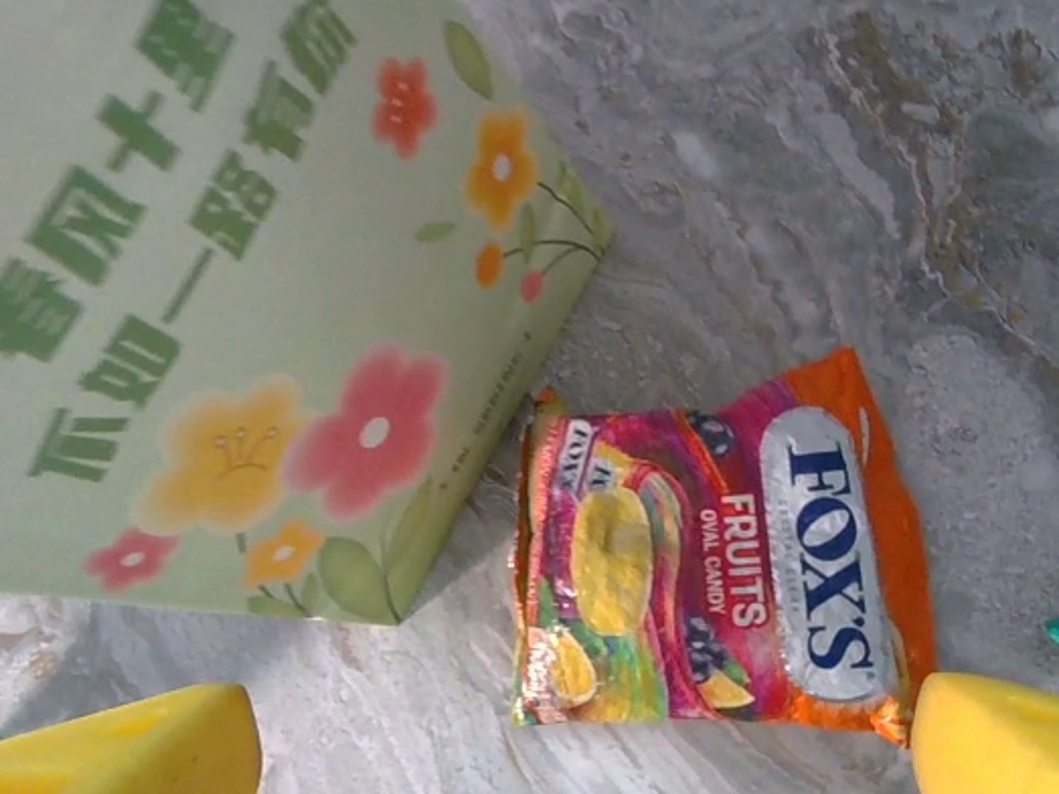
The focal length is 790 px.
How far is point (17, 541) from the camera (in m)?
0.19
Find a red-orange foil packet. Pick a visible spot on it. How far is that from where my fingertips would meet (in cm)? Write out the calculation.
Where the fingertips would meet: pixel (586, 717), depth ≈ 9.3 cm
Red-orange foil packet: pixel (721, 564), depth ≈ 27.0 cm
Forward = object depth - fingertip depth = 27.0 - 9.3 = 17.7 cm
Right of the fingertips ≈ 4.8 cm
Down from the fingertips ≈ 1.4 cm
Total distance = sqrt(forward^2 + right^2 + down^2) = sqrt(17.7^2 + 4.8^2 + 1.4^2) = 18.4 cm
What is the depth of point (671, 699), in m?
0.28
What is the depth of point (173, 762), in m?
0.08
